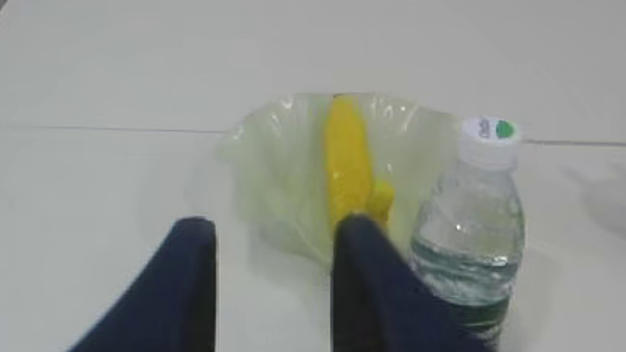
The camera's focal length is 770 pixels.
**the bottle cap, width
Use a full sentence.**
The bottle cap has a width of 2.9 centimetres.

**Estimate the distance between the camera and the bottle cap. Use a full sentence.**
Relative to the camera, the bottle cap sits at a depth of 38.6 centimetres.

